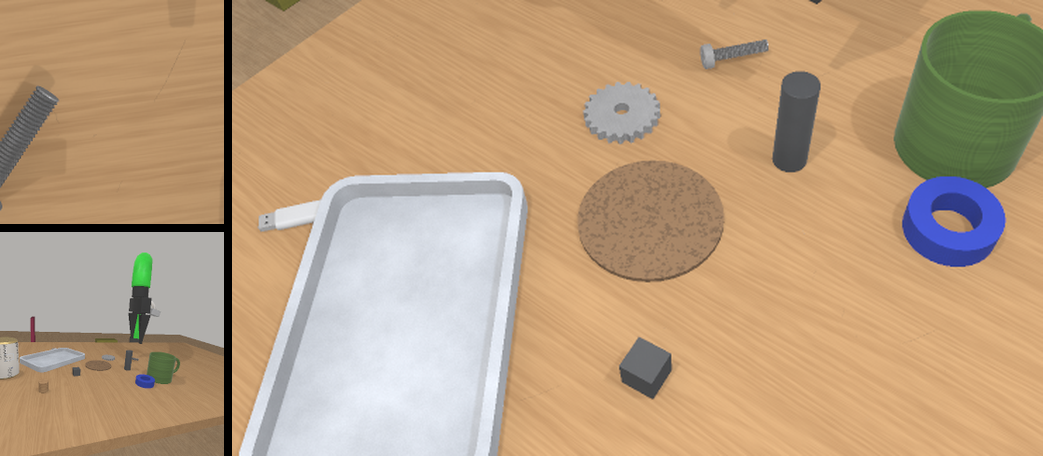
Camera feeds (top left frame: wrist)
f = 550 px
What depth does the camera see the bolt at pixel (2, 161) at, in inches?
7.7
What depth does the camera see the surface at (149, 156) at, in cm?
21.8
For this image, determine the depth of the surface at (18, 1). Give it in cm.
19.5
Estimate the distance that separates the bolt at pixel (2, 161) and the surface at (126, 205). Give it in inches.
2.2
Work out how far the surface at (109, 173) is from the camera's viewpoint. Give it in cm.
21.7
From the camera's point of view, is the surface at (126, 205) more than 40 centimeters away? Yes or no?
No
